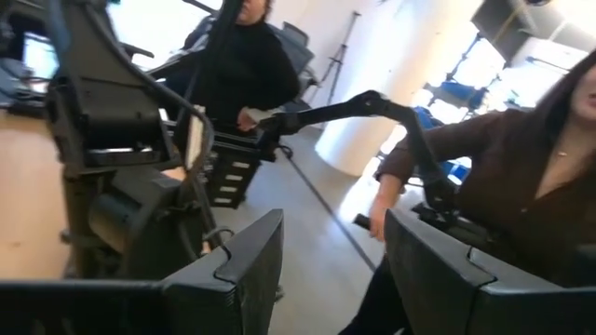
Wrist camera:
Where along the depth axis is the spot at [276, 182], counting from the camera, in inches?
Its depth is about 105.5 in.
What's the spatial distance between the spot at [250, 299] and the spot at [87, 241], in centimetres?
roughly 26.6 cm
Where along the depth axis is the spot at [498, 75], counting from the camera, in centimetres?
Approximately 342.6 cm.
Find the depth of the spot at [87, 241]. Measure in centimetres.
The spot at [87, 241] sits about 26.5 cm away.
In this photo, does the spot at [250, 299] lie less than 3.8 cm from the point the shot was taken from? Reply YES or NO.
NO.
